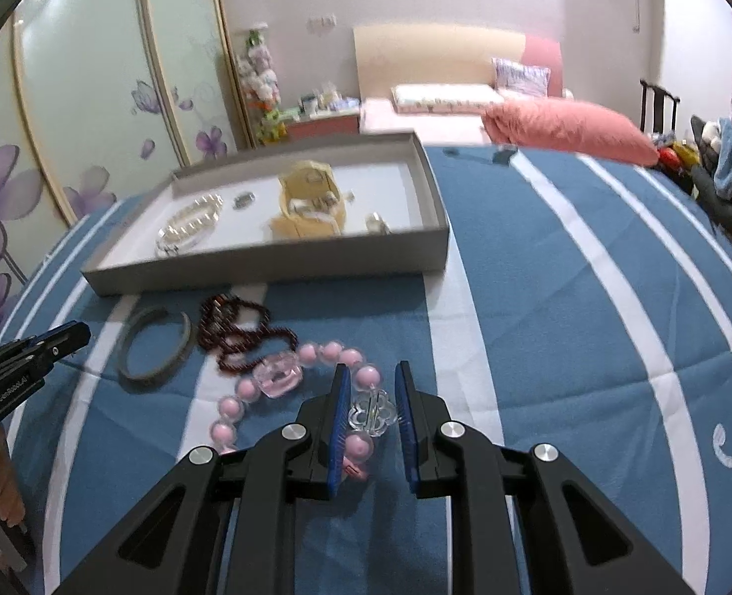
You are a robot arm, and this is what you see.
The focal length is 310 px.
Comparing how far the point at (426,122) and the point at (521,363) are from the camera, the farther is the point at (426,122).
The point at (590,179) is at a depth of 28 centimeters.
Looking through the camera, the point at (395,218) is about 24 centimeters away.
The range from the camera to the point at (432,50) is 150 centimeters.
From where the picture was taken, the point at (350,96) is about 183 centimeters away.
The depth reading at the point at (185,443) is 13 centimeters.
